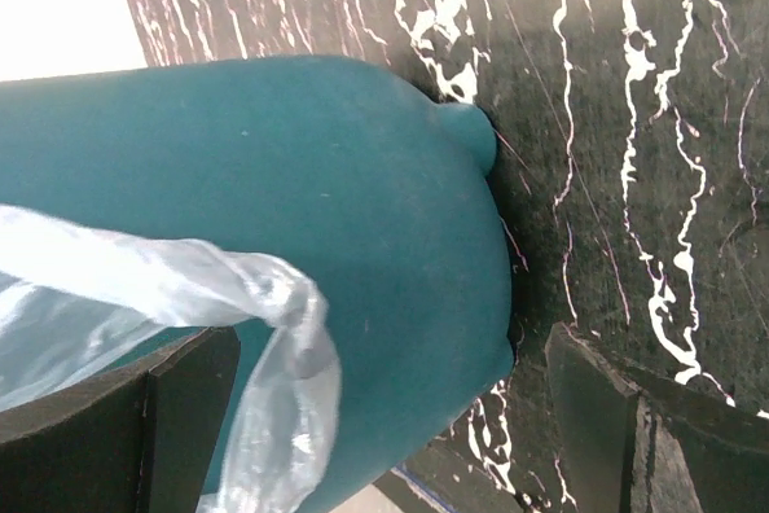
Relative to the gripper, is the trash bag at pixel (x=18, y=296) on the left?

yep

